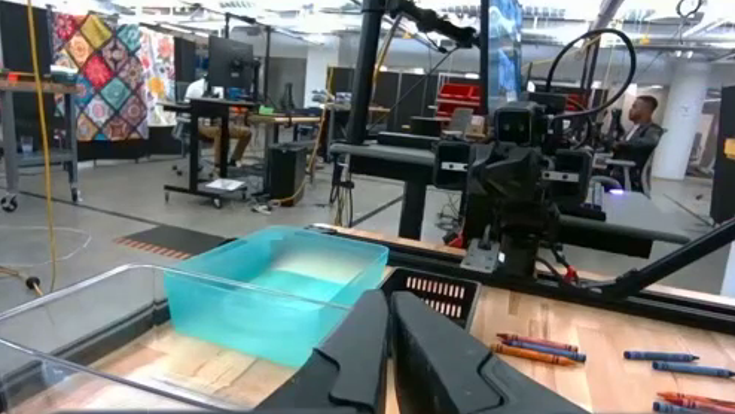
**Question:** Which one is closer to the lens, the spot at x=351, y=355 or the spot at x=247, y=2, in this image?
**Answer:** The spot at x=351, y=355

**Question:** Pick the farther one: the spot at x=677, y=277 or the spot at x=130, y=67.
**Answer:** The spot at x=130, y=67

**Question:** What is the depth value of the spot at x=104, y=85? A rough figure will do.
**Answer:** 5.6 m

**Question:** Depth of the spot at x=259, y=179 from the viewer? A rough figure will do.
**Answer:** 5.2 m

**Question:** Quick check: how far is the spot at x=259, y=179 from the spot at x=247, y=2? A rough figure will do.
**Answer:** 2.2 m

